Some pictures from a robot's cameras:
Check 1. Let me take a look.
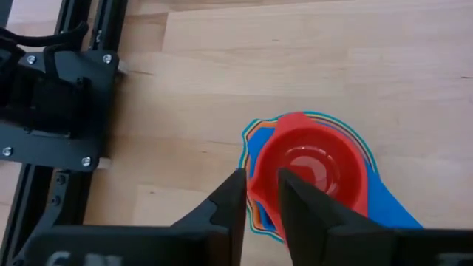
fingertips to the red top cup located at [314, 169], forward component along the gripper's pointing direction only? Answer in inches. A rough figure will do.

1 inch

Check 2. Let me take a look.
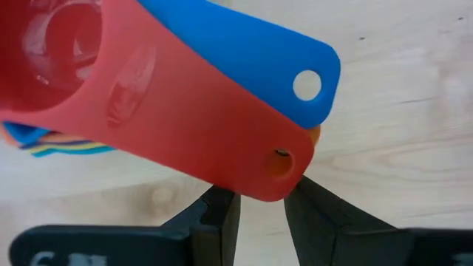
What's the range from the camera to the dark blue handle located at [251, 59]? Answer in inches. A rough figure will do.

3 inches

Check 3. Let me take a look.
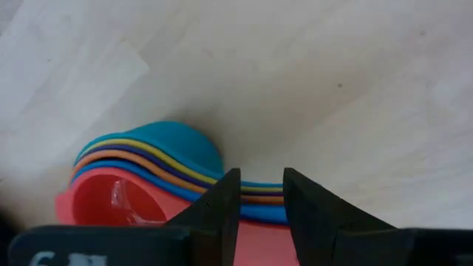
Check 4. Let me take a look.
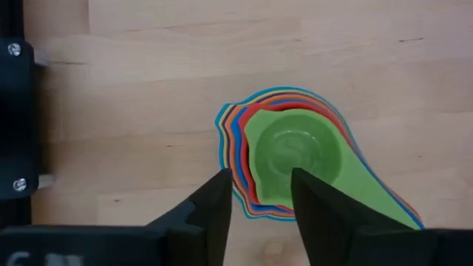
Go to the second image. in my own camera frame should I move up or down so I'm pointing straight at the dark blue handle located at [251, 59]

up

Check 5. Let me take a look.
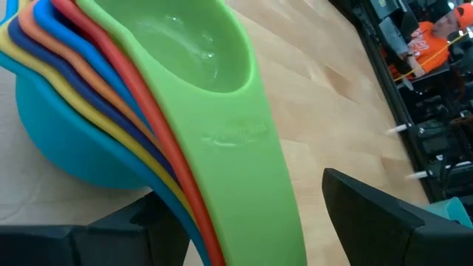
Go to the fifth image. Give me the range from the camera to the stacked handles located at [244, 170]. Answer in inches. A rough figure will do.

3 inches

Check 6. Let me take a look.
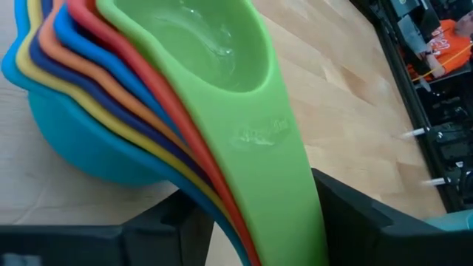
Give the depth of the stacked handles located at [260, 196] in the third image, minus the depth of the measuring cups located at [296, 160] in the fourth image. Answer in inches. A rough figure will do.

-1 inch

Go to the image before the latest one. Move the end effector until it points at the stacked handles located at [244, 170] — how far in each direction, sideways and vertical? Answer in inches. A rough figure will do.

0 inches to the left, 1 inch up

